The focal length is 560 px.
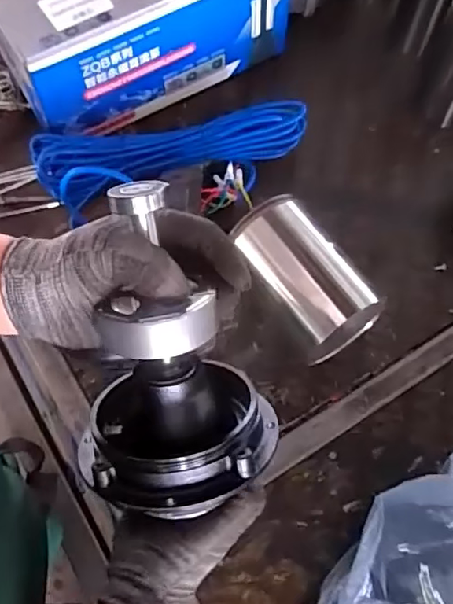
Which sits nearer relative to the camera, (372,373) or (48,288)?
(48,288)

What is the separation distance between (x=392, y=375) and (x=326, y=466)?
0.14 metres

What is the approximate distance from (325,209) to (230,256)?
47.7cm

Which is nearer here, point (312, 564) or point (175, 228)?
point (175, 228)

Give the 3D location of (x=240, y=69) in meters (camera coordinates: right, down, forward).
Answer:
(0.022, -0.364, 0.897)

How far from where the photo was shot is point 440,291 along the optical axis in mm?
753

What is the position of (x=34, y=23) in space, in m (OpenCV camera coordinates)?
(-0.237, -0.343, 0.707)

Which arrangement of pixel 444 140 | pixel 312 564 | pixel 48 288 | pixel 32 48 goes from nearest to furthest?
pixel 48 288 < pixel 312 564 < pixel 32 48 < pixel 444 140

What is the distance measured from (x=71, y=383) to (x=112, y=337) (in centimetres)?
39.1

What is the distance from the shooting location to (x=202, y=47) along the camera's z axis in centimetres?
82.1

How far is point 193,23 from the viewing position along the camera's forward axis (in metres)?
0.78

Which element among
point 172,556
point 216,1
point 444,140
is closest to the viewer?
point 172,556

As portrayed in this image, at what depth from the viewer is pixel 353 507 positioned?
0.63 meters

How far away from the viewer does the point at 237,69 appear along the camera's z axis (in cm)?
89.7

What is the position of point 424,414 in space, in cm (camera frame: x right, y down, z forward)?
(24.5, 14.0, 68.2)

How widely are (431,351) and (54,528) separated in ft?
1.62

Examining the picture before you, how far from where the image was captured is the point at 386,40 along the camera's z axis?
0.94m

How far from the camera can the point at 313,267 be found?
25.05 inches

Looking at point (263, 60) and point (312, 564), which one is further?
point (263, 60)

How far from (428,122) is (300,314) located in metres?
0.45

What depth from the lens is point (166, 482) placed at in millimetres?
353

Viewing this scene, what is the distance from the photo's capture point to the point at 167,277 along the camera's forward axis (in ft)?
1.09

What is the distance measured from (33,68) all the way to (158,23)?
17.3 centimetres
